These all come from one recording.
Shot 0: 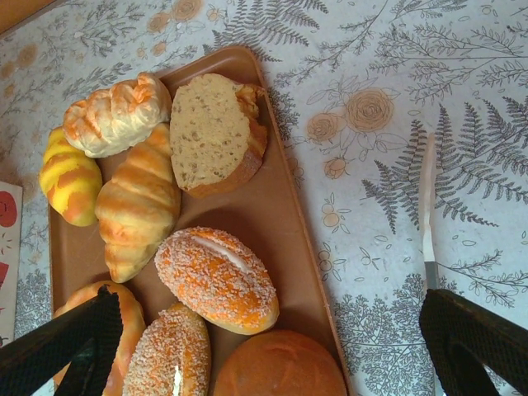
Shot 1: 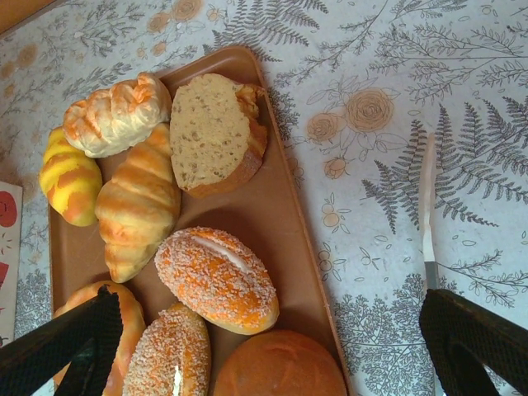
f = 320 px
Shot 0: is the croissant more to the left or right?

left

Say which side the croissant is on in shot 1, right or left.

left

